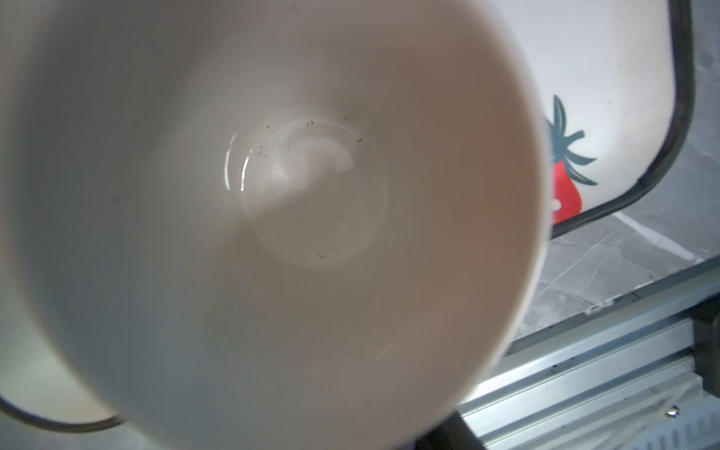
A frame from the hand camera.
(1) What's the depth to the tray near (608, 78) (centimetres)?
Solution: It's 12.8 centimetres away.
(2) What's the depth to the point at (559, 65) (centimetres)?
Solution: It's 12.5 centimetres away.
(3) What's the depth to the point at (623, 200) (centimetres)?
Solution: It's 13.0 centimetres away.
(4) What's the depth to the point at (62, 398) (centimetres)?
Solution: It's 11.9 centimetres away.
